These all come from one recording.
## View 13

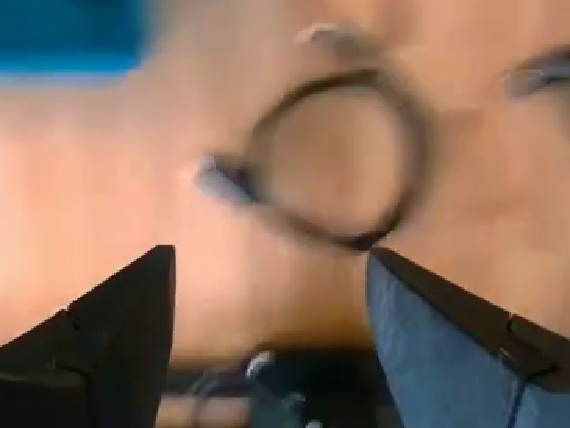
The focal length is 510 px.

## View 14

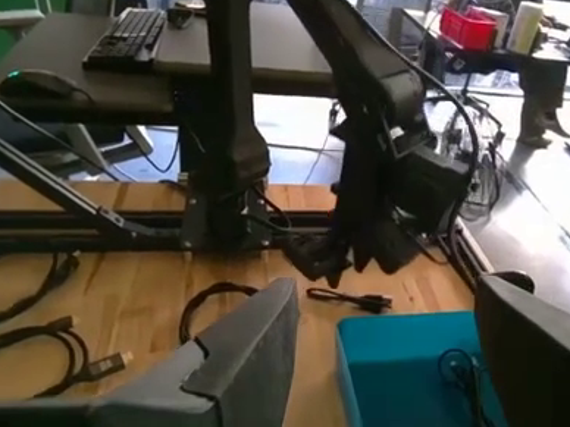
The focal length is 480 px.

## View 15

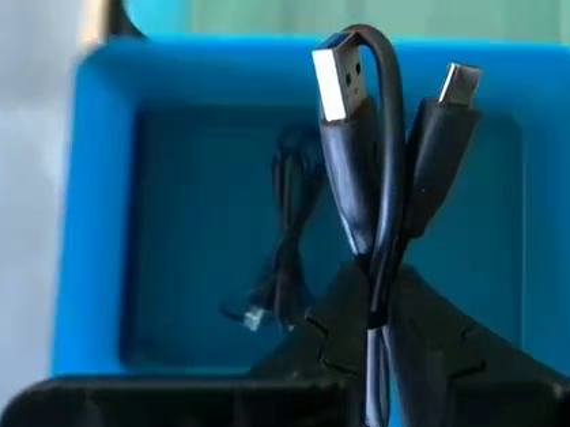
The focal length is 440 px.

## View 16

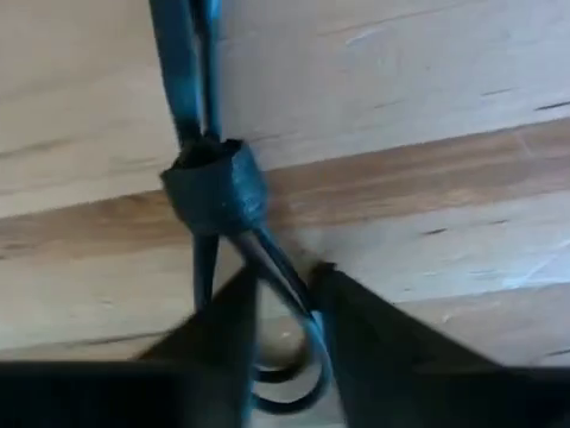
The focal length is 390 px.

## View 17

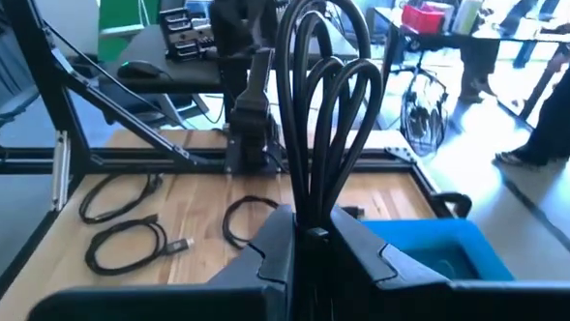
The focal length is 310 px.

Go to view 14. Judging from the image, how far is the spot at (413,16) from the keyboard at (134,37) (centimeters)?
206
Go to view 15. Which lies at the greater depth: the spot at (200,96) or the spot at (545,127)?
spot at (200,96)
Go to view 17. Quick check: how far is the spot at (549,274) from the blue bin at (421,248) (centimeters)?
157
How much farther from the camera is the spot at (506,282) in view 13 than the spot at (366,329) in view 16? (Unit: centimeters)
30
